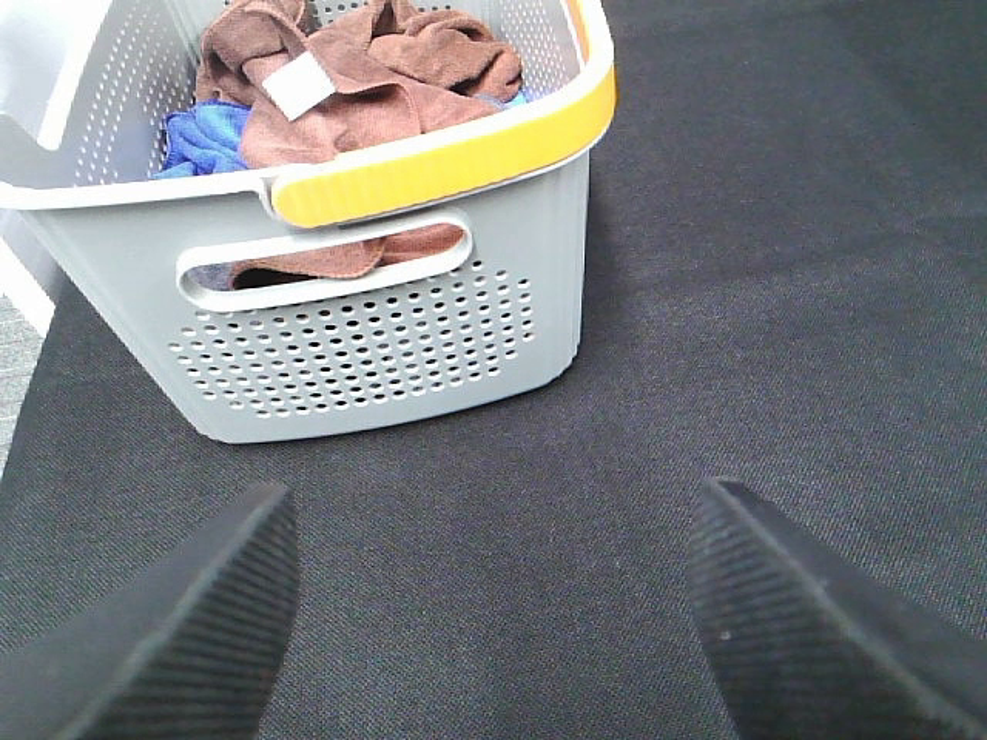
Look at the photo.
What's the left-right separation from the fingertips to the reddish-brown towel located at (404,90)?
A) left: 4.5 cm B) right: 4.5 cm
A
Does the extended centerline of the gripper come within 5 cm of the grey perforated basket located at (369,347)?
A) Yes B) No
B
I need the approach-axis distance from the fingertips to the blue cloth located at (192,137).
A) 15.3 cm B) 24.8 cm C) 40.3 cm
C
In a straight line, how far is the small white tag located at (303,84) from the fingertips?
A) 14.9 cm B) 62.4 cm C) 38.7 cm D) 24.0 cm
C
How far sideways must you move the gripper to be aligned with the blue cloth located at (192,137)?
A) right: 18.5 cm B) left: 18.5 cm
B
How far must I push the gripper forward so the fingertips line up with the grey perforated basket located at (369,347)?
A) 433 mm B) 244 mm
B
